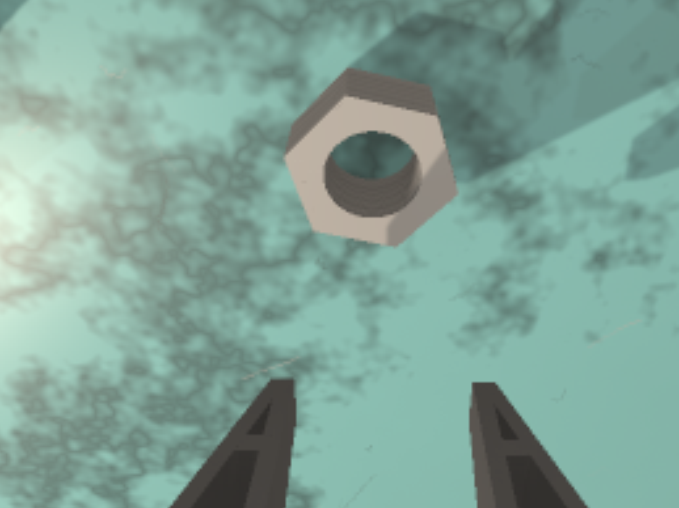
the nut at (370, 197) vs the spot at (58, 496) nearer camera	The nut at (370, 197)
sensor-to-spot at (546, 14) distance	0.131 m
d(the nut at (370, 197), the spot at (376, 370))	0.061 m
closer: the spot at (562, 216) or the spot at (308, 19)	The spot at (308, 19)
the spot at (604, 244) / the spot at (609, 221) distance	0.007 m
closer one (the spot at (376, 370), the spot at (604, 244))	The spot at (604, 244)
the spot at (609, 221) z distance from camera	0.160 m
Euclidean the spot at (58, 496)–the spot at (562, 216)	0.176 m
